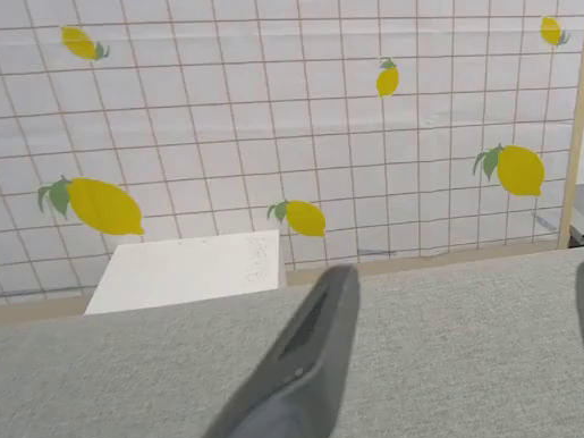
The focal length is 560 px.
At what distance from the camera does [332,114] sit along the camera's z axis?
0.774 metres

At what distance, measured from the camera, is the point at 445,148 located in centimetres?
79.7

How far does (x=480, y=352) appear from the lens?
0.252 metres

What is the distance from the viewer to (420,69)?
74.5cm

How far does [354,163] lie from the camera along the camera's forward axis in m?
0.809

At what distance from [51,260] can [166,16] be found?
38.3 cm

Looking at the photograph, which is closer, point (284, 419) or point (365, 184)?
point (284, 419)

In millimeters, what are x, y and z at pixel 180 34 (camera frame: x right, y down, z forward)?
(-126, -220, 728)

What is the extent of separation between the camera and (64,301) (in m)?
0.911

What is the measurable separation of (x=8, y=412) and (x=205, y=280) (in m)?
0.487

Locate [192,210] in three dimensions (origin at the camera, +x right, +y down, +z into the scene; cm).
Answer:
(-13.3, -1.1, 84.2)

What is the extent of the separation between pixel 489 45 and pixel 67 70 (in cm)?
52.6

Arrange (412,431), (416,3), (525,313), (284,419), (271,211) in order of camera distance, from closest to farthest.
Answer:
(284,419) < (412,431) < (525,313) < (416,3) < (271,211)

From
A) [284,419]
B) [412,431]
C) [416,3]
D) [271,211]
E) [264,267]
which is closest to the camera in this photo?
[284,419]

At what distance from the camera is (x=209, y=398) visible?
0.848 feet

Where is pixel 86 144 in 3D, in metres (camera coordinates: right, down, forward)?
(-0.250, -0.093, 0.794)

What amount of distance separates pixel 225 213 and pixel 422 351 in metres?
0.608

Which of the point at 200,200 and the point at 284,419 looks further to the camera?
the point at 200,200

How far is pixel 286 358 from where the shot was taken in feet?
0.284

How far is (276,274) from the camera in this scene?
2.462ft

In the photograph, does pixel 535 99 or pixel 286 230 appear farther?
pixel 286 230

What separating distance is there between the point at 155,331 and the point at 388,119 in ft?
1.772

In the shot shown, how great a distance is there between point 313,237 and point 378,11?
34.0 centimetres
